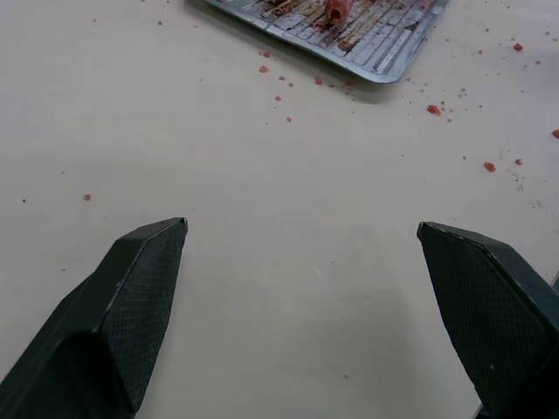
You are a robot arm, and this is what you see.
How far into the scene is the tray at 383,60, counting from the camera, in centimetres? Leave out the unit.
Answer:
21.5
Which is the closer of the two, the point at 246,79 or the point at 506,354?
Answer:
point at 506,354
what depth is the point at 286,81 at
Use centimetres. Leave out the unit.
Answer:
18.9
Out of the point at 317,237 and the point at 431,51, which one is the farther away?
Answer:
point at 431,51
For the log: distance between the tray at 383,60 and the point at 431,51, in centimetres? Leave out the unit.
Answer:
5.4
